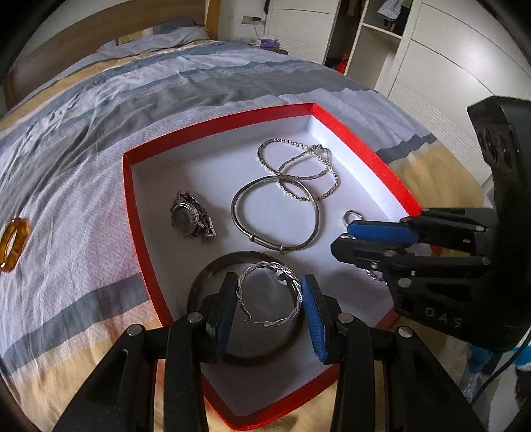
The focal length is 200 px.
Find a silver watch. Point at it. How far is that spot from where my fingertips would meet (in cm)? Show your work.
Where the fingertips would meet: at (269, 279), depth ≈ 13.1 cm
Silver watch: at (189, 216), depth ≈ 13.9 cm
Ahead = object depth − fingertip depth = 13.9 − 13.1 = 0.8 cm
Right of the fingertips ≈ -5.8 cm
Down from the fingertips ≈ -4.1 cm
Distance = √(ahead² + right² + down²) = √(0.8² + (-5.8)² + (-4.1)²) = 7.1 cm
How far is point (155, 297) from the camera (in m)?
0.087
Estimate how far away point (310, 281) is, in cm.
10.9
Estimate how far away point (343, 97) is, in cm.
32.1
